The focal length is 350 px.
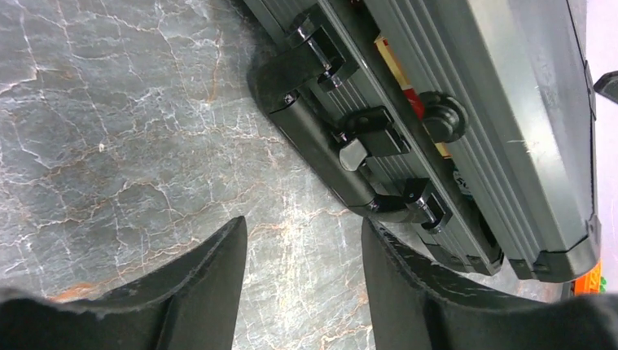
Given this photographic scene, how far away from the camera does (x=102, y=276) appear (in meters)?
0.160

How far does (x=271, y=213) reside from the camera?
0.717 feet

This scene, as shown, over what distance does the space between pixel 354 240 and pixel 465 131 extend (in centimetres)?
12.1

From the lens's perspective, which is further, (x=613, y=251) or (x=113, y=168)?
(x=613, y=251)

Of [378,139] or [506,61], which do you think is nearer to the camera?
[506,61]

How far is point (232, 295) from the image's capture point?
111mm

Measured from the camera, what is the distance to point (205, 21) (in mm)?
193

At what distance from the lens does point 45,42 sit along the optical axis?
0.148 metres

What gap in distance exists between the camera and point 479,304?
0.061m

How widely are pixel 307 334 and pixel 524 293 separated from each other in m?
0.389

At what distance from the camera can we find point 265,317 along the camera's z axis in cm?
21.4

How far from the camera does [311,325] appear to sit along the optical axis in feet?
0.780

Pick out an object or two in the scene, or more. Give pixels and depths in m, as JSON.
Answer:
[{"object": "lid", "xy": [479, 81], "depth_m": 0.159}]

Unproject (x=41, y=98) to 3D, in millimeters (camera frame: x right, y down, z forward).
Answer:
(-112, -32, 146)

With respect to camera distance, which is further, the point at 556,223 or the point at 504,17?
the point at 556,223

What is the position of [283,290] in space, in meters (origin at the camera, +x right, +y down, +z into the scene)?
(-0.016, 0.074, 0.224)

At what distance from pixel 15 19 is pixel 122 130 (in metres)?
0.057

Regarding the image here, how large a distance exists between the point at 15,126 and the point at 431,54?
179 millimetres
